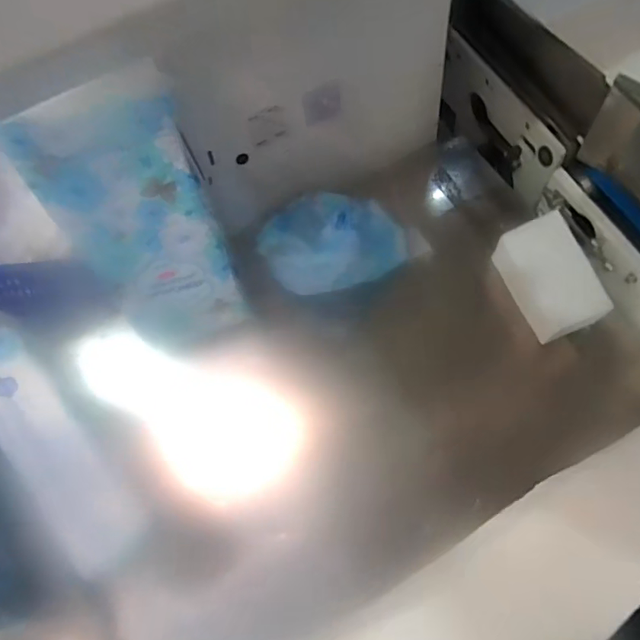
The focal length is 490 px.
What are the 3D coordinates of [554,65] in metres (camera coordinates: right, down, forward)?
(0.328, -0.350, 0.699)

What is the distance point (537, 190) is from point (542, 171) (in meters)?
0.03

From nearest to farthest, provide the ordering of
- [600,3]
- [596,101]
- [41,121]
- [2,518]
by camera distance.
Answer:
[41,121] < [2,518] < [596,101] < [600,3]

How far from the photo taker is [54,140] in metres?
0.50

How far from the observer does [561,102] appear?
709mm

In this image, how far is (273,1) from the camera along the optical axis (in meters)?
0.61

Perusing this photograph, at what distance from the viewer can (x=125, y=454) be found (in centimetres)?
66.7

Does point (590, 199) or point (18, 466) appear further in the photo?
point (590, 199)

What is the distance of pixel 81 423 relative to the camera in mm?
658

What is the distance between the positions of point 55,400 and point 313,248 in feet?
1.27

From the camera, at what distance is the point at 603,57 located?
775mm

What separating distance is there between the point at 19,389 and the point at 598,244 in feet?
2.59

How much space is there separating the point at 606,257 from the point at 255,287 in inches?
19.77

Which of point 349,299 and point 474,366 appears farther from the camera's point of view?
point 474,366

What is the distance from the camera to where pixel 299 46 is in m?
0.66

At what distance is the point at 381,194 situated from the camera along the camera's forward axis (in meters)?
0.86

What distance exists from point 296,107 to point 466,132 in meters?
0.39

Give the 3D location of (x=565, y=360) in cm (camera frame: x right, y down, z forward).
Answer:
(40.0, 6.7, 76.5)

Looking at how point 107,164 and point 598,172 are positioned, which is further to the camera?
point 598,172

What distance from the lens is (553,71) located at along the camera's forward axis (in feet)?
2.31

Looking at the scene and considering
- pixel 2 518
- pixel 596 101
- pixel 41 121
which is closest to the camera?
pixel 41 121

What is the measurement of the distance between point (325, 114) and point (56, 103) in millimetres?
375

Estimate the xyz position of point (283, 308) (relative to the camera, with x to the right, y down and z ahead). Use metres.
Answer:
(-0.053, -0.013, 0.755)
